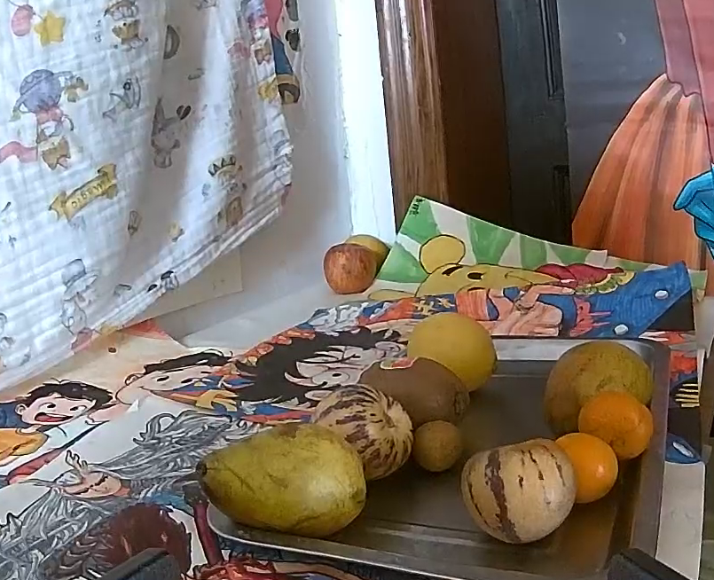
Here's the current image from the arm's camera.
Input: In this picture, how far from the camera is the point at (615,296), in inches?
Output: The depth is 20.7 in.
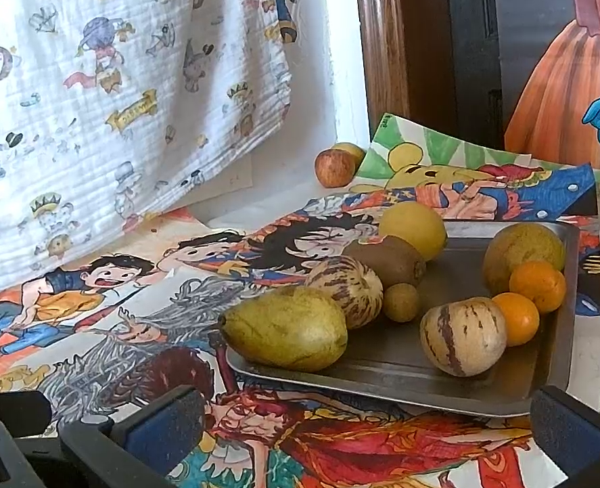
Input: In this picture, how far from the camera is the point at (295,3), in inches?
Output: The depth is 30.2 in.
